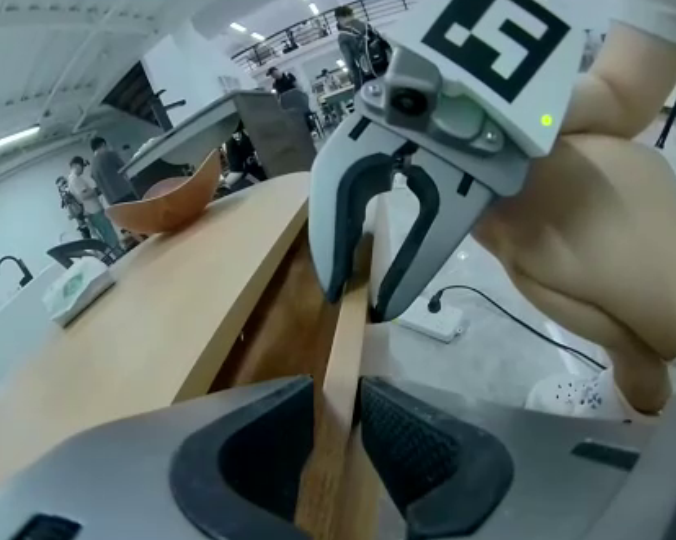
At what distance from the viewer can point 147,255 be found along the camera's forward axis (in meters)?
0.335

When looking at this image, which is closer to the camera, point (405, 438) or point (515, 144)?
point (405, 438)

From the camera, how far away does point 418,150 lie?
122 millimetres

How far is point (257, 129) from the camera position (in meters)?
0.884

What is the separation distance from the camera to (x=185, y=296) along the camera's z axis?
0.169m

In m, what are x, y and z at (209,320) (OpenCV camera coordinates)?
(-0.074, 0.030, 0.132)

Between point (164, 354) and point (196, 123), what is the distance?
1.053 meters

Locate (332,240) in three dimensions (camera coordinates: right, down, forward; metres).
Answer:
(-0.003, -0.017, 0.139)

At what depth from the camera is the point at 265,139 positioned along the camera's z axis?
94.3cm

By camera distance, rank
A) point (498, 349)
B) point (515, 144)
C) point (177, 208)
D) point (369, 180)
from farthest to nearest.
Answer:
point (498, 349) > point (177, 208) > point (369, 180) > point (515, 144)

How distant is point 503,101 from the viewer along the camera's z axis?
0.266ft

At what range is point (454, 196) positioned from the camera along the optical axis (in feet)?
0.399

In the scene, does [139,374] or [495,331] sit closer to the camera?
[139,374]

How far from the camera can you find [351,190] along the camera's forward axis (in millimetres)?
138

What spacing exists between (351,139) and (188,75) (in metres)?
4.252

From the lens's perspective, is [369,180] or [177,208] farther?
[177,208]

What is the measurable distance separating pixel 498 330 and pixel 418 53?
0.609 m

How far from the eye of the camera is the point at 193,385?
0.334ft

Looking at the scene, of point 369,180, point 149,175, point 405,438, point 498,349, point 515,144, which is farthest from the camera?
point 149,175

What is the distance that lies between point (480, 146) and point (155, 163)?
1467 millimetres

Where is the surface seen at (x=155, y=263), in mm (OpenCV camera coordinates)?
(-236, -7, 275)

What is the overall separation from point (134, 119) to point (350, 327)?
5651mm

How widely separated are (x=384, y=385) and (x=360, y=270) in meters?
0.076
